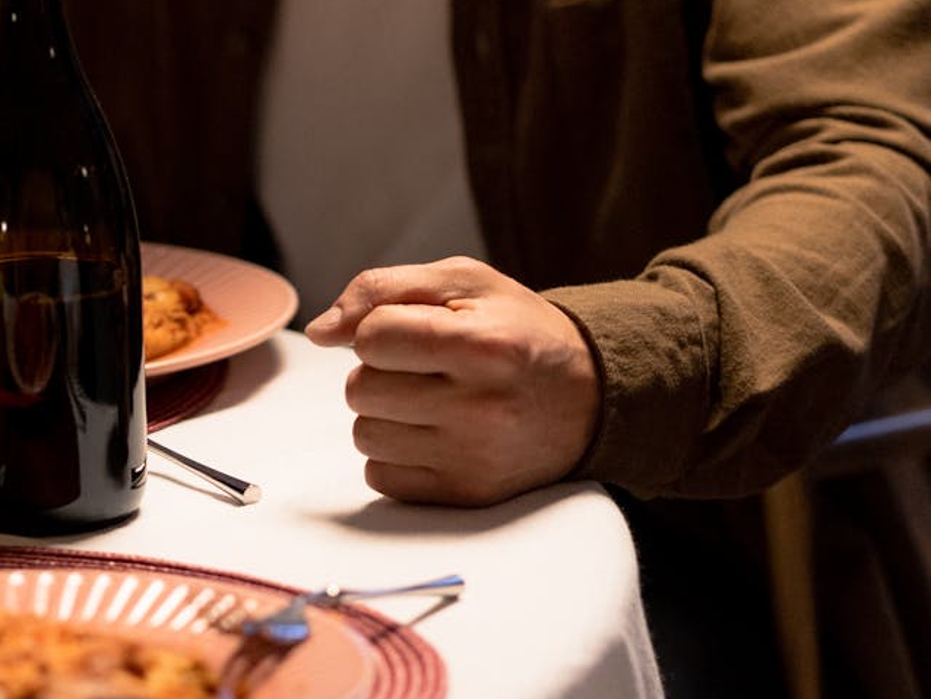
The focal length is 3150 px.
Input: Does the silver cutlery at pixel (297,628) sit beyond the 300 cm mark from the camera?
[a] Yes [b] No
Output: b
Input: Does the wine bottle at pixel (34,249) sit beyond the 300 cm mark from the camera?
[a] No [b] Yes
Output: a
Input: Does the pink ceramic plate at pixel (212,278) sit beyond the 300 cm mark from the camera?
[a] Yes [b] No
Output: b
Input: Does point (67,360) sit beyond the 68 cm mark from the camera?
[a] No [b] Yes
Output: b
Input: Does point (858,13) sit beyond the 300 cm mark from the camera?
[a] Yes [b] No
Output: b
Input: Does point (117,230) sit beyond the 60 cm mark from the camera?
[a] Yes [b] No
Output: a
